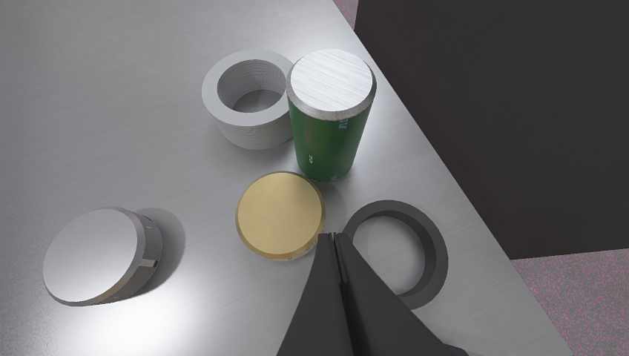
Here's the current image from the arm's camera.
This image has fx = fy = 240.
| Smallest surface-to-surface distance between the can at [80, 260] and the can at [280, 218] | 81 millimetres |
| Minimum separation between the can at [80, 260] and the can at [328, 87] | 158 millimetres |
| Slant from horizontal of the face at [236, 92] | 90 degrees |
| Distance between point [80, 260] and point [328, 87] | 252 millimetres |
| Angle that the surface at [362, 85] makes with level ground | 0 degrees |
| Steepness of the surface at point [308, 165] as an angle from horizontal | 90 degrees |
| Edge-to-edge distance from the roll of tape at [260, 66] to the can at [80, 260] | 118 millimetres |
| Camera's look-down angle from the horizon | 67 degrees |
